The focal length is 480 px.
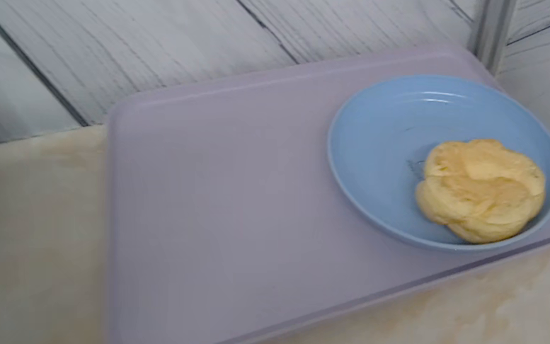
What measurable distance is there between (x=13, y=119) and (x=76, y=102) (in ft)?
0.176

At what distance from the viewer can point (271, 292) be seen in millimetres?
334

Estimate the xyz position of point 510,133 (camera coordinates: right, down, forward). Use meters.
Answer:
(0.214, -0.032, 0.399)

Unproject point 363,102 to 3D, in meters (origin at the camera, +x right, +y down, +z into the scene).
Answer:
(0.084, -0.059, 0.431)

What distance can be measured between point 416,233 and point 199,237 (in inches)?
6.29

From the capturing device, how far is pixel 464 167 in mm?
342

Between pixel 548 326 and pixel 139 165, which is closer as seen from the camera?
pixel 548 326

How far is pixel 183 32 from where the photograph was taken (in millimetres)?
446

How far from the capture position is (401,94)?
43.5 cm

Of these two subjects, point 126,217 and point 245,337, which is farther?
point 126,217

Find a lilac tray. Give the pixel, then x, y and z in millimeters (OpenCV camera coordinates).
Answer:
[219,248], at (-36, 51, 359)

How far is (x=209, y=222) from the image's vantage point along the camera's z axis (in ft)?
1.231

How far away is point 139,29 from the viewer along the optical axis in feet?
1.437

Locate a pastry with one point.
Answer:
(480,190)

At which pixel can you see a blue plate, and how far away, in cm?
(388, 138), 41.1 cm

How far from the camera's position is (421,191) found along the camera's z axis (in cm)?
33.9

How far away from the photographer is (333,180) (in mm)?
392

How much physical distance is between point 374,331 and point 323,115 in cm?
20.2

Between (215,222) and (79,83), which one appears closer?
(215,222)

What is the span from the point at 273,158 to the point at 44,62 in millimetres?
209
